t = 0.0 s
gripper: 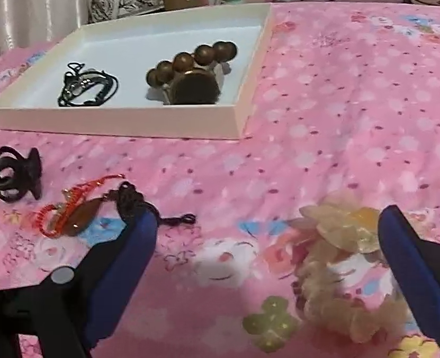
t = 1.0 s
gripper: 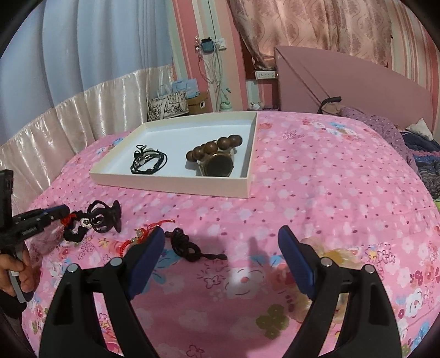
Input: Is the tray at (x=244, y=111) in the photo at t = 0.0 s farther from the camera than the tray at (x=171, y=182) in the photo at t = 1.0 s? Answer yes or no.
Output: yes
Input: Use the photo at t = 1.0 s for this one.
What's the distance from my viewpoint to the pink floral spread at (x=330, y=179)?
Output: 20.4 centimeters
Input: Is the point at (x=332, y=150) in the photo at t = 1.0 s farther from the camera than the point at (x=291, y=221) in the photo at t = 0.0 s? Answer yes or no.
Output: yes
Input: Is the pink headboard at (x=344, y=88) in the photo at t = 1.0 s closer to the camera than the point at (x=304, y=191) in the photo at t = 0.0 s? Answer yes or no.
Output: no
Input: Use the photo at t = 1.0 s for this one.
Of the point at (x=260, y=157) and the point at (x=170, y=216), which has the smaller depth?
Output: the point at (x=170, y=216)
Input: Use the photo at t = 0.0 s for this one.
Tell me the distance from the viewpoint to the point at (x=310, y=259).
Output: 15.9 centimeters
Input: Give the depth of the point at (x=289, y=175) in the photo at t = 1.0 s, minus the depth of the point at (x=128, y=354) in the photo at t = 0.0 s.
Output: 7.7 centimeters
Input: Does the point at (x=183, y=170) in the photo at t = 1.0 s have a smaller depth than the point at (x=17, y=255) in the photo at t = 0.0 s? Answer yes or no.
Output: no
